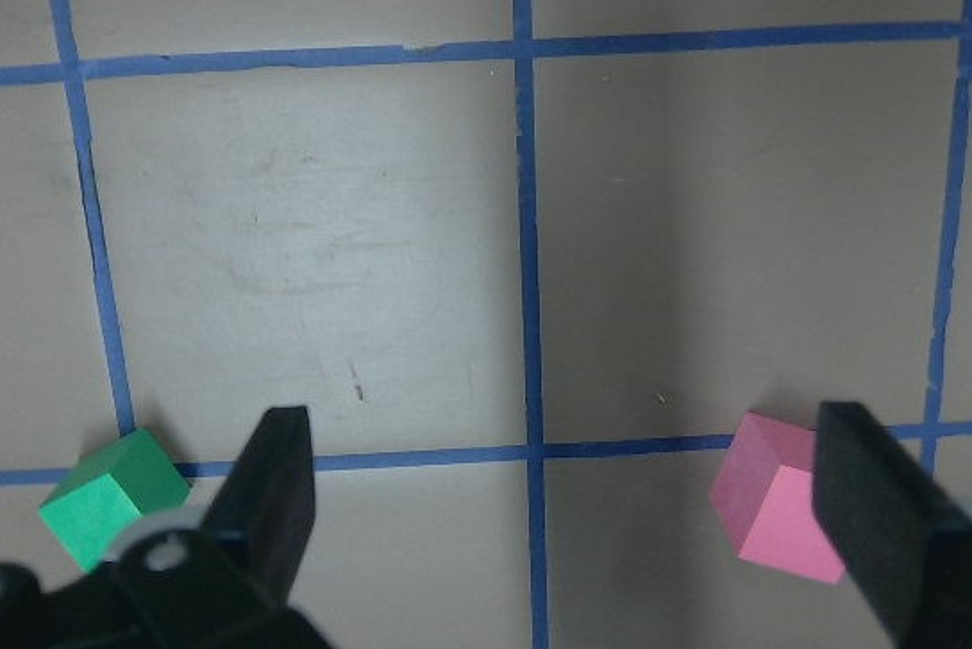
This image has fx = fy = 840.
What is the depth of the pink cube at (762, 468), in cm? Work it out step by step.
Physical size ≈ 8.7 cm
Edges: (750, 413), (786, 572)
Size in pixels = √((786 − 750)² + (572 − 413)²) = 163 px
Depth = focal length × physical size / size in pixels = 840 × 8.7 / 163 = 44.8 cm
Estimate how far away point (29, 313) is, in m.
0.471
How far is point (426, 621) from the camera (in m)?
0.527
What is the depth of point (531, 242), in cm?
46.9
